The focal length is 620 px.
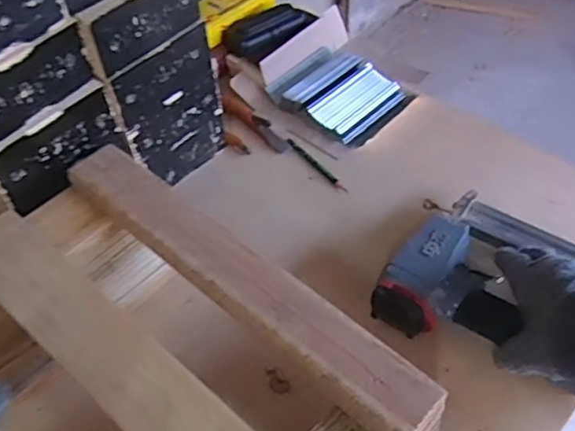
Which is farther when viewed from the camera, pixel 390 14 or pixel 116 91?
pixel 390 14

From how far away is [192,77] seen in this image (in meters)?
0.622

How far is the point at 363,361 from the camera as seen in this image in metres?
0.403

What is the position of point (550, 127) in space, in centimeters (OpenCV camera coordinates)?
(69.5, -23.2, 160.3)

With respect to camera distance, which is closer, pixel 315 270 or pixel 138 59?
pixel 138 59

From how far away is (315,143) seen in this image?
2.365 feet

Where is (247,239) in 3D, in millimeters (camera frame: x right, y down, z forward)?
(-43, 25, 663)

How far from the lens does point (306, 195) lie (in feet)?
2.232

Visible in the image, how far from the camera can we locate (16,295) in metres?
0.455

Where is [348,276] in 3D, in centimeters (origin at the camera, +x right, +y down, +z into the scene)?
(6.6, 6.5, 66.2)

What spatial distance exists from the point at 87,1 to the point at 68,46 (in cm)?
3.9

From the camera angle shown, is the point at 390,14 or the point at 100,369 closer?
the point at 100,369

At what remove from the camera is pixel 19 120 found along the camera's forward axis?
1.657 feet

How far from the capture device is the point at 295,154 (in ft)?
2.350

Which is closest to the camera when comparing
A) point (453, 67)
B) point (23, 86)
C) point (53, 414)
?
point (23, 86)

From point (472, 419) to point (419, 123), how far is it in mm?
354

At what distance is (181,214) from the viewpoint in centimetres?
49.0

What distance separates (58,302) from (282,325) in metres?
0.163

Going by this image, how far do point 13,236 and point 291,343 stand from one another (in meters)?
0.234

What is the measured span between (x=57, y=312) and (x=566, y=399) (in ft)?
1.344

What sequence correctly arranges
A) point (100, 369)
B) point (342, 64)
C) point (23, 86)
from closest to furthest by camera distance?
point (100, 369) → point (23, 86) → point (342, 64)

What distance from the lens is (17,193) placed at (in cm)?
52.7

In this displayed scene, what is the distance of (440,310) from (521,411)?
104 millimetres
